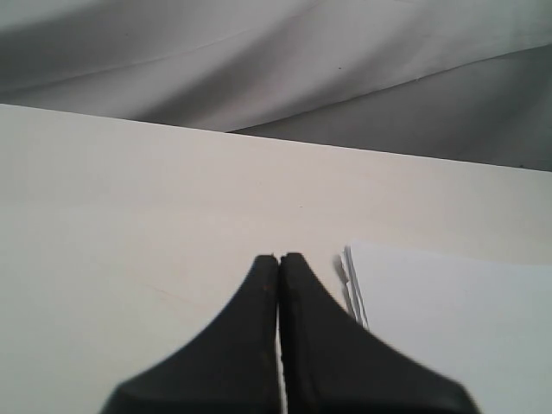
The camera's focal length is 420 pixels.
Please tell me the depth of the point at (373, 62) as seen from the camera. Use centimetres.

97.0cm

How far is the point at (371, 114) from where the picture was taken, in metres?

1.044m

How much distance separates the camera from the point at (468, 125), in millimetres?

1085mm

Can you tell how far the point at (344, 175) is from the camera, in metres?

0.642m

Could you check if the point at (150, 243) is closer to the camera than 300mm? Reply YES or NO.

NO

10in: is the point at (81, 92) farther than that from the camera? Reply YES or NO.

YES

